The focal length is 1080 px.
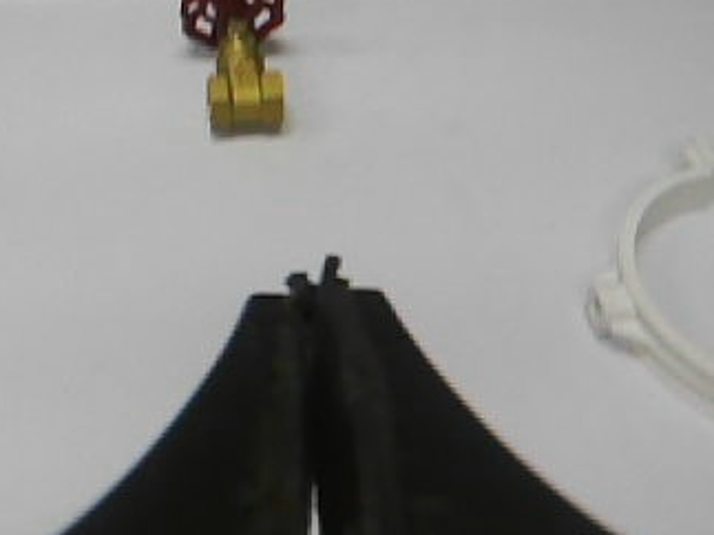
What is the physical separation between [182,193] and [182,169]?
0.051 ft

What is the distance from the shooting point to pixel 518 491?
0.083 metres

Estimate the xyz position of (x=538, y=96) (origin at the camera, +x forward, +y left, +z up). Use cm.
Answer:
(53.6, -9.0, 8.5)

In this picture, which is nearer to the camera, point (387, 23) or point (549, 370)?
point (549, 370)

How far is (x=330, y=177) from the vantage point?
1.592 feet

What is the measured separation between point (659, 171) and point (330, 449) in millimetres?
425

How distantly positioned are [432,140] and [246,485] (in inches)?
17.09

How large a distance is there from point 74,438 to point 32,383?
0.029m

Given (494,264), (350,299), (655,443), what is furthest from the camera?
(494,264)

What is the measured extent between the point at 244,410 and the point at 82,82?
0.445m

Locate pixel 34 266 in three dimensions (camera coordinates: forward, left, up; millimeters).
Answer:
(436, 130, 0)

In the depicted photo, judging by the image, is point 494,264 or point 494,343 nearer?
point 494,343

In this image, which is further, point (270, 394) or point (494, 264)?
point (494, 264)

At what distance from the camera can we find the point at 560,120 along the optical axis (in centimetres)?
52.5

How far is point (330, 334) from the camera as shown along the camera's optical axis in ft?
0.377

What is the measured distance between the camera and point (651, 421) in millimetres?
415

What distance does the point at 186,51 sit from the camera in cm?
53.4

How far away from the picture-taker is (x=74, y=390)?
0.400m

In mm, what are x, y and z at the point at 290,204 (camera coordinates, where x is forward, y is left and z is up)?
(473, 29, 27)

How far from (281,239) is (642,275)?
5.93 inches

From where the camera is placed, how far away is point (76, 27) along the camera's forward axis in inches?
21.24

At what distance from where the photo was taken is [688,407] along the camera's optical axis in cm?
42.0

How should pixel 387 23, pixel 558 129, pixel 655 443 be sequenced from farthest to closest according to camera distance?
pixel 387 23, pixel 558 129, pixel 655 443
